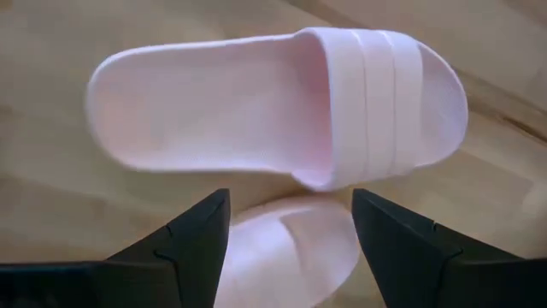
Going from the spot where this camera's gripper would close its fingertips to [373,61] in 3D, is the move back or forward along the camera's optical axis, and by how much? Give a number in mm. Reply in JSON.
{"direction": "forward", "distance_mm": 40}

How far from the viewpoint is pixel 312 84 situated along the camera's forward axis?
7.86 inches

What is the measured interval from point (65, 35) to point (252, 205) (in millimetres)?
170

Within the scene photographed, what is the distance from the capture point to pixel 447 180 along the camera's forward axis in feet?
0.778

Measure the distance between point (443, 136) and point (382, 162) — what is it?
0.093m

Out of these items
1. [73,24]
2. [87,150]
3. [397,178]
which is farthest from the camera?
[397,178]

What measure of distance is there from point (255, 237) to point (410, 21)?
190 mm

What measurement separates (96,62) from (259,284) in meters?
0.184

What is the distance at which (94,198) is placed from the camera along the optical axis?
204mm

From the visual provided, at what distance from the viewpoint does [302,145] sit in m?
0.211

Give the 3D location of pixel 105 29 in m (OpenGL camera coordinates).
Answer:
(-0.106, 0.078, -0.175)

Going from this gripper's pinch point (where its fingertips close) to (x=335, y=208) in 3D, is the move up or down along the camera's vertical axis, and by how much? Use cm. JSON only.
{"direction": "down", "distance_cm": 2.7}

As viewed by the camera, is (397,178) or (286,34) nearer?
(286,34)

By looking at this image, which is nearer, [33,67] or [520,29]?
[33,67]

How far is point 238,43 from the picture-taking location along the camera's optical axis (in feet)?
0.600

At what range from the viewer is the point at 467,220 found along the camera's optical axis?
25.2 cm

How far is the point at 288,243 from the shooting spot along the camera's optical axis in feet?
0.665

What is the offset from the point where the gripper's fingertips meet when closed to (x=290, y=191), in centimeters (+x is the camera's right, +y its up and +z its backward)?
(0.4, -1.2, -11.3)

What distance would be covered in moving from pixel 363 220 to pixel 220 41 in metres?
0.142

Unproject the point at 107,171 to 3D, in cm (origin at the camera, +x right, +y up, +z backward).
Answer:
(-11.9, -1.4, -20.0)

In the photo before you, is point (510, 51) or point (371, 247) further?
point (510, 51)

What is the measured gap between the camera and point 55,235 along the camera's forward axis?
0.682 ft

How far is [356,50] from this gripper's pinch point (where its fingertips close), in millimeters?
88

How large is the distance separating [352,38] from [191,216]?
12.4cm

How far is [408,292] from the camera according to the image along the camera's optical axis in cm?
7.3

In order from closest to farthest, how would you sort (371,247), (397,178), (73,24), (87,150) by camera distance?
(371,247), (73,24), (87,150), (397,178)

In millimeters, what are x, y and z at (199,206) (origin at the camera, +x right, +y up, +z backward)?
(-22, -17, -86)
